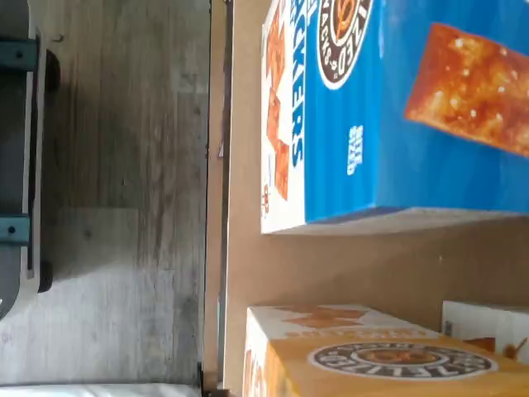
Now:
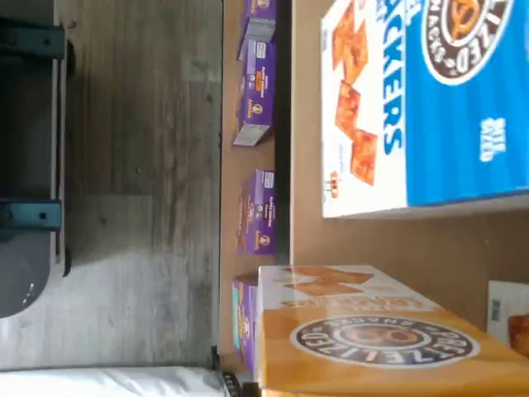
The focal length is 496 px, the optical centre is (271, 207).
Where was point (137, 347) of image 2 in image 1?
[121, 363]
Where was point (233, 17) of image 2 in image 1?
[220, 29]
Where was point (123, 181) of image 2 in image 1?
[109, 194]
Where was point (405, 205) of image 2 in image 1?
[304, 222]
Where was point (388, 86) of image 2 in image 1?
[295, 93]
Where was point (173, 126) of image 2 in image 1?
[160, 139]
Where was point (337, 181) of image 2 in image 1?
[268, 195]
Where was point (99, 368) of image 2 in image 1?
[82, 384]
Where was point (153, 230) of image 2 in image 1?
[139, 243]
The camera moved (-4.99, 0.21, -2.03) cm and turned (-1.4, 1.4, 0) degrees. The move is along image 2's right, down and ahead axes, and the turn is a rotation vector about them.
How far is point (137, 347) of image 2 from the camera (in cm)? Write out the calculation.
Match in image 1: (121, 363)
Lens distortion: small
With the camera's turn undone = (121, 363) rotated by (1.4, -1.4, 0) degrees = (109, 351)
Parallax in x = 109 - 137 = -28 px
Pixels from centre = 109 - 271 = -162 px
Depth = (focal length × move right - pixels from centre × move ahead) / parallax = (496 × (-4.99) - (-162) × (-2.03)) / (-28) = (-2475.04 - 328.86) / (-28) = -2803.9 / (-28) = 100.1 cm
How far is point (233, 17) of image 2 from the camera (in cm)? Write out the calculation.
Match in image 1: (220, 29)
Lens distortion: small
With the camera's turn undone = (220, 29) rotated by (1.4, -1.4, 0) degrees = (207, 15)
Parallax in x = 207 - 233 = -26 px
Pixels from centre = 207 - 271 = -64 px
Depth = (focal length × move right - pixels from centre × move ahead) / parallax = (496 × (-4.99) - (-64) × (-2.03)) / (-26) = (-2475.04 - 129.92) / (-26) = -2604.96 / (-26) = 100.2 cm
